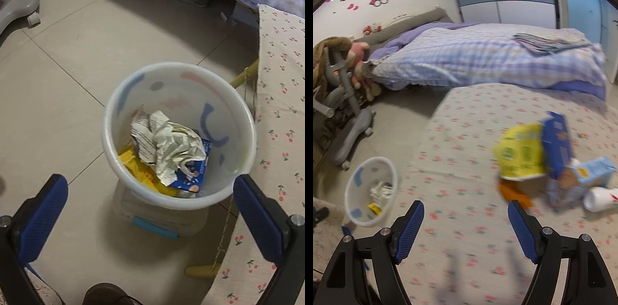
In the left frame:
Please estimate how far the point at (175,111) lies from the white trash bin located at (124,95). Measure in cm. Round it. Answer: 13
Say how much deeper the point at (32,129) sits than the point at (112,141). Measure in cm. Round it. Answer: 33
Please determine whether the point at (177,266) is closer to the camera than the white trash bin located at (124,95). Answer: no
Range to the point at (175,111) in cm? Round it. Answer: 36
Depth difference? the point at (92,269) vs. the point at (135,128). Measure in cm. Round it. Answer: 13
Looking at this photo, what's the depth of the point at (206,182) in cm? Round it. Answer: 33
